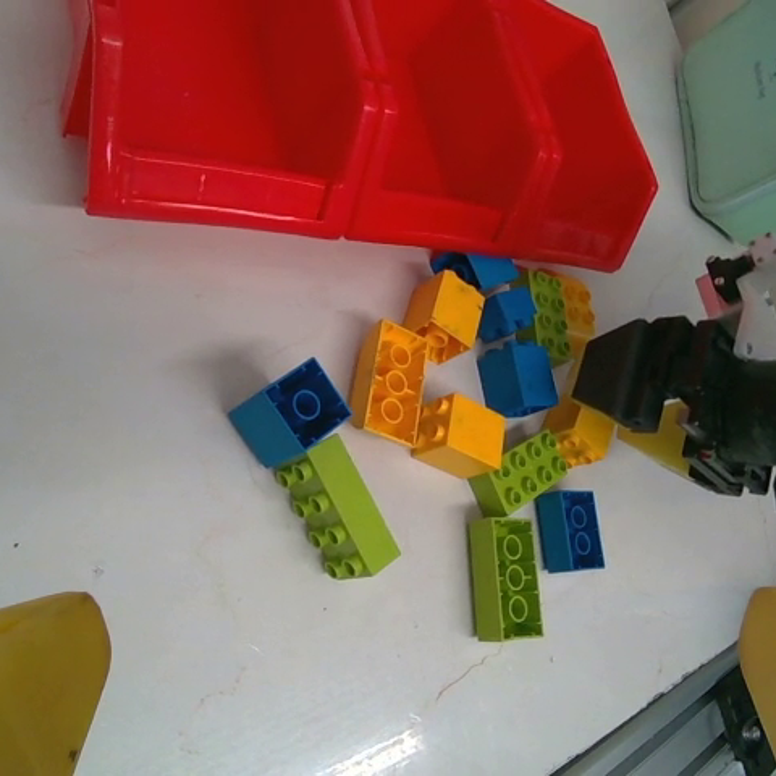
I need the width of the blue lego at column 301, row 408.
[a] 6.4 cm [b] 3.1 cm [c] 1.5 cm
[b] 3.1 cm
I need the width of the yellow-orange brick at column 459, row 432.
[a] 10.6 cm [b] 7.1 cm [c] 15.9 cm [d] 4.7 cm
[d] 4.7 cm
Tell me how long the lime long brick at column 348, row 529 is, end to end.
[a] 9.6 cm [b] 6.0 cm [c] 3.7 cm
[b] 6.0 cm
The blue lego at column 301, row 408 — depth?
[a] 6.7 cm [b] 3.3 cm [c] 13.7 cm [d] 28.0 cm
[d] 28.0 cm
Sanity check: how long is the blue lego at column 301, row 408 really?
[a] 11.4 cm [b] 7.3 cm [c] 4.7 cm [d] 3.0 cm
[c] 4.7 cm
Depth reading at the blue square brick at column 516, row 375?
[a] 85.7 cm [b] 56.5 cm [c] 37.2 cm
[c] 37.2 cm
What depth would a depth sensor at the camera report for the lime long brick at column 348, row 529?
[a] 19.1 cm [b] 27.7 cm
[b] 27.7 cm
